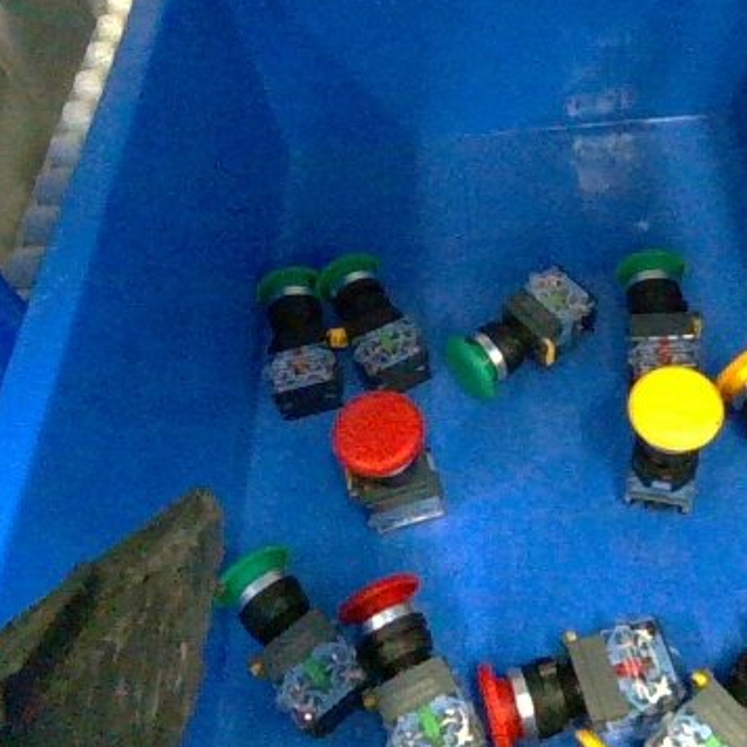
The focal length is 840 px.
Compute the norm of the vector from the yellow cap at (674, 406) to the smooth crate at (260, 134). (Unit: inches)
12.2 in

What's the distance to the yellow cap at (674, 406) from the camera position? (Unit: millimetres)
359 mm

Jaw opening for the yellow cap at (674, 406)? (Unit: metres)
0.040 m

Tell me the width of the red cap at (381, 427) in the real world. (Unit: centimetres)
4.0 cm

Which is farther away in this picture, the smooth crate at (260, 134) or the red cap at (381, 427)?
The smooth crate

